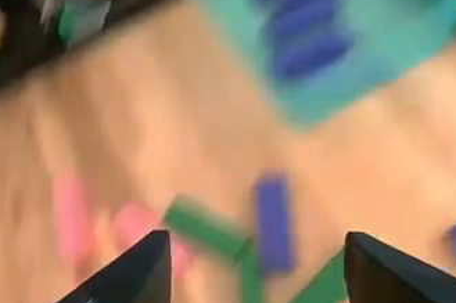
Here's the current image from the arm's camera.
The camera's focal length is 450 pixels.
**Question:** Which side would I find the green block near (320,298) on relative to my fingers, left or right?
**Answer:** right

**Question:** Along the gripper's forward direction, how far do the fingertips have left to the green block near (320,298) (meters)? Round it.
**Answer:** 0.17 m

